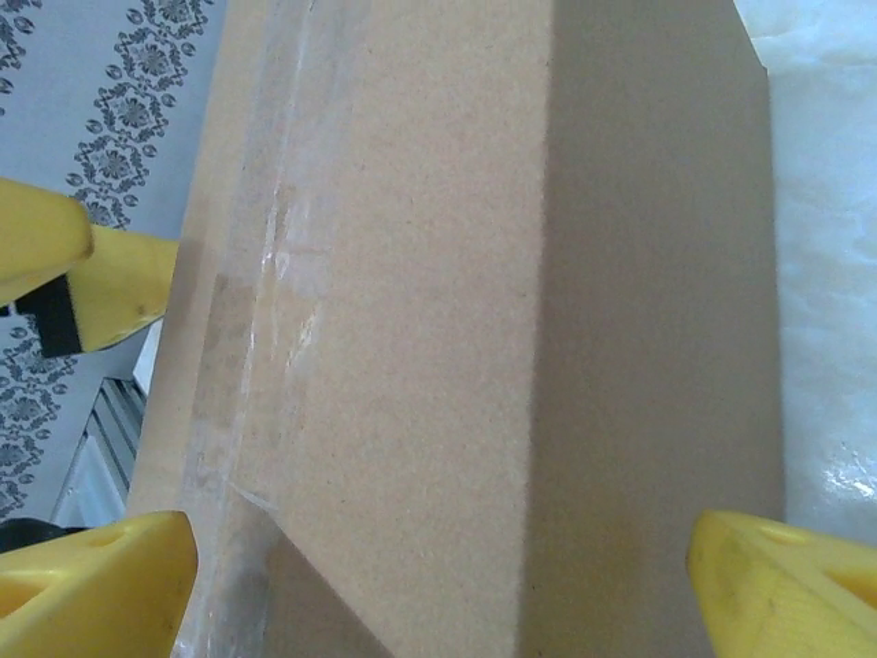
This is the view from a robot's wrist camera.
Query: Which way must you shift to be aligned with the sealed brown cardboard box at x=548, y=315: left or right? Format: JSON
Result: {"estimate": "right"}
